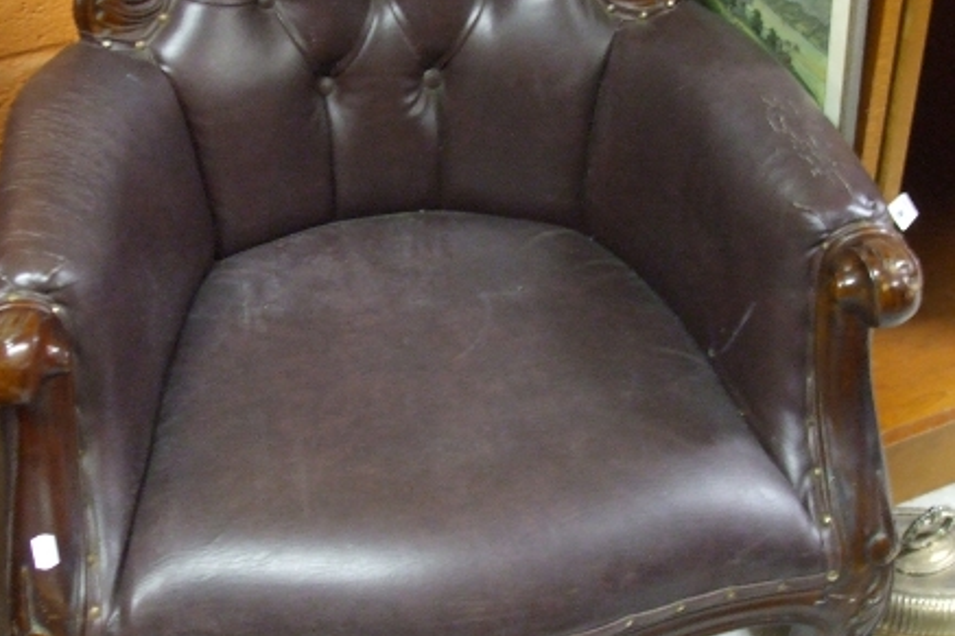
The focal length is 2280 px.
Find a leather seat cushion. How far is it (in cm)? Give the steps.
Pixel: (438, 449)
Endpoints: (149, 462), (752, 436)
Apparent size = √((752 − 149)² + (462 − 436)²) = 604 px
Actual size ≈ 48.0 cm
Depth = focal length × actual size / apparent size = 2280 × 48.0 / 604 = 181.2 cm
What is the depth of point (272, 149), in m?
2.05
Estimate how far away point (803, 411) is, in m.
1.81
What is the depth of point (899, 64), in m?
1.98
